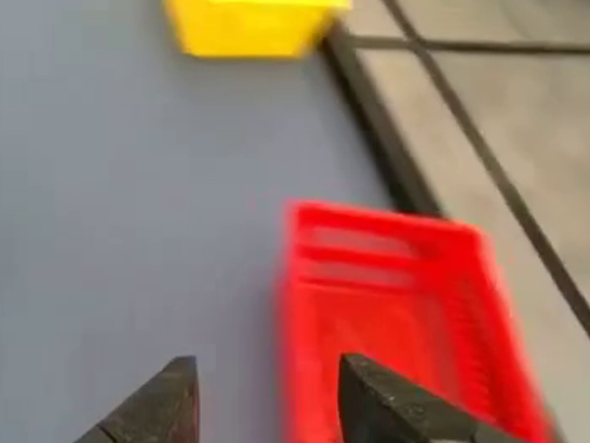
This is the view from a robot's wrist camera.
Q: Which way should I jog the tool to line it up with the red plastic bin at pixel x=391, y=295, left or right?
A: right
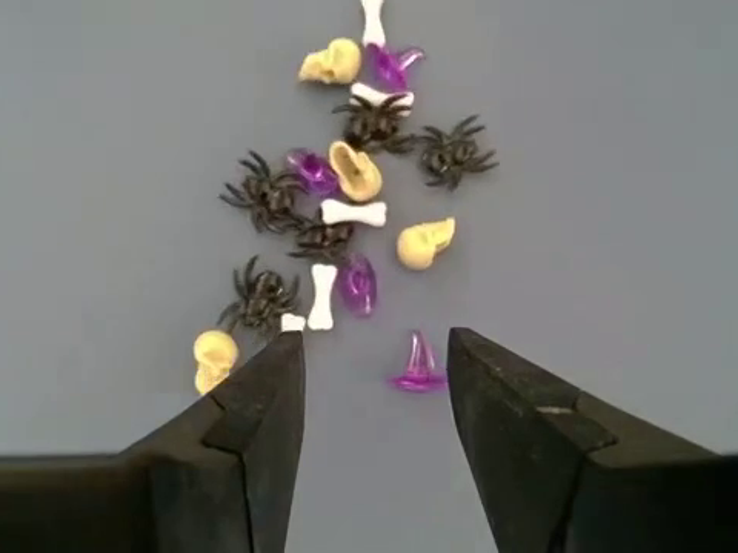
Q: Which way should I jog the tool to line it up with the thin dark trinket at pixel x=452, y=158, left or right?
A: right
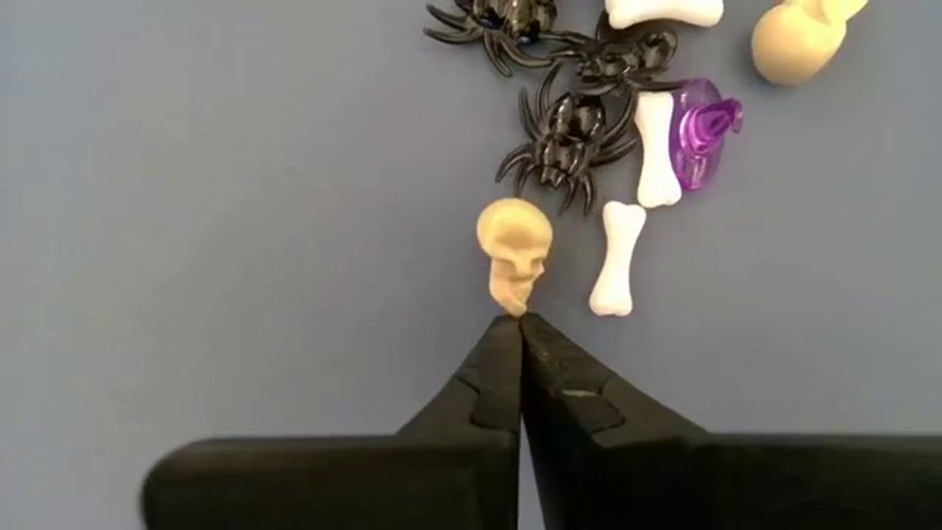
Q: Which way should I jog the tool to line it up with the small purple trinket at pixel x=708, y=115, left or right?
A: right
